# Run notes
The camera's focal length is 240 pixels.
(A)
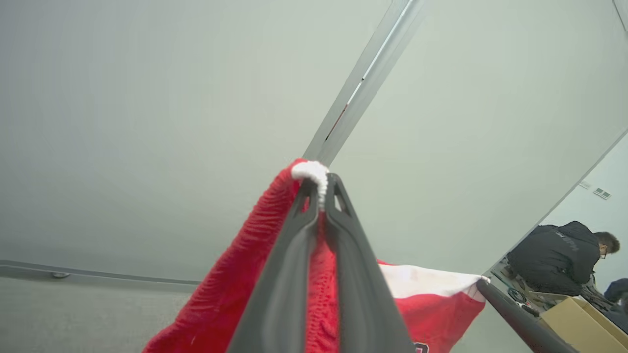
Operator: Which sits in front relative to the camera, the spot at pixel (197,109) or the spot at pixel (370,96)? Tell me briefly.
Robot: The spot at pixel (197,109), by the look of it.
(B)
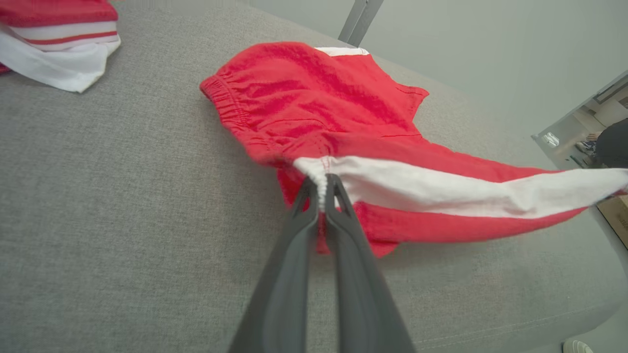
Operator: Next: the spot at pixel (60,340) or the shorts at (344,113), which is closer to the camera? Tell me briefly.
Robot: The spot at pixel (60,340) is closer to the camera.
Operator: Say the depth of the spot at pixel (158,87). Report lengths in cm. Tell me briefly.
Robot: The depth is 20.8 cm.
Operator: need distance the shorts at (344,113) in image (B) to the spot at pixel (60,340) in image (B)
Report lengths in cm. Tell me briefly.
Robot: Straight line: 26.7 cm.
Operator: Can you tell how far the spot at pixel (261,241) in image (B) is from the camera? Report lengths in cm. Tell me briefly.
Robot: Roughly 17.7 cm from the viewpoint.
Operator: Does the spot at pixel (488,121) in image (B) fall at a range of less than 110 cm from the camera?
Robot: Yes.
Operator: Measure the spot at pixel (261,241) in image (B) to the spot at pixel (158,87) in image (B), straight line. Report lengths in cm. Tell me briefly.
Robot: My estimate is 16.3 cm.
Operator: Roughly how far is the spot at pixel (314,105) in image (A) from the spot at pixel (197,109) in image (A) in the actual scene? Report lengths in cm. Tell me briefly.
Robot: Roughly 18.9 cm in a straight line.
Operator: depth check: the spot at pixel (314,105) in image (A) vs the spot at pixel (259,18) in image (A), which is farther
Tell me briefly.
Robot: The spot at pixel (314,105) in image (A).
